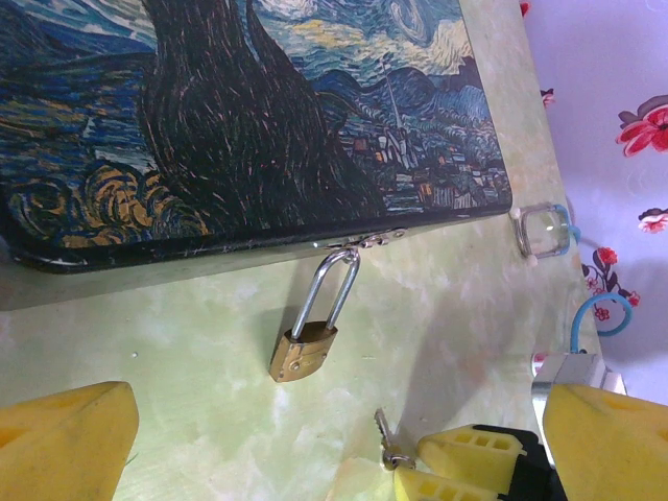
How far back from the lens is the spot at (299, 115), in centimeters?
12.9 cm
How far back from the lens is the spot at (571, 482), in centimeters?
8.4 cm
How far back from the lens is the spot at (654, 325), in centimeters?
61.1 cm
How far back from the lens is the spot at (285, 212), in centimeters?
11.6 cm
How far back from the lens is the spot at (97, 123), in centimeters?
8.5 cm
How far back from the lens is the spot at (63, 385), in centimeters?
14.2 cm
